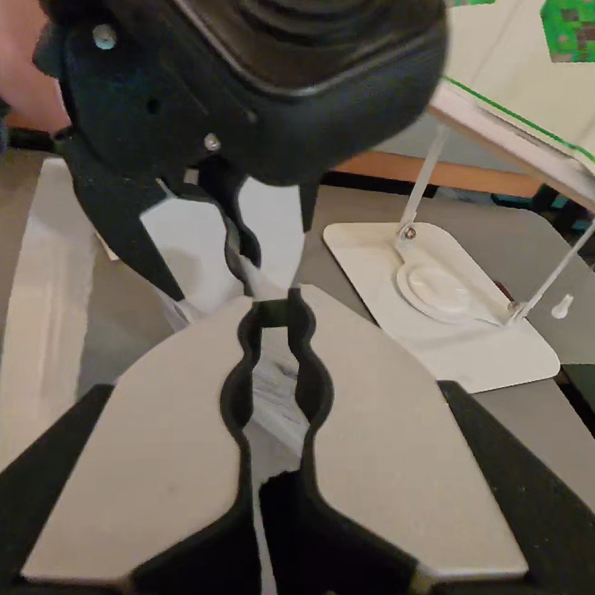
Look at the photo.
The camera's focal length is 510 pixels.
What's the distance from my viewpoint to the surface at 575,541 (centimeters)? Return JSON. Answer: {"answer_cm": 6.6}
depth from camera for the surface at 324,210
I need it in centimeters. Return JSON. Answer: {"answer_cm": 56.4}
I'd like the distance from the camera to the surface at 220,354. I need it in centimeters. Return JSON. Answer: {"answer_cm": 10.2}
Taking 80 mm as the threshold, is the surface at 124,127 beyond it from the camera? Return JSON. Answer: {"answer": true}
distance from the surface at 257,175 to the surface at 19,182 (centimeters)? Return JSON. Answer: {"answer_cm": 44.2}
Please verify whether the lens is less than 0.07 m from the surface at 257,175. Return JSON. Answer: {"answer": false}
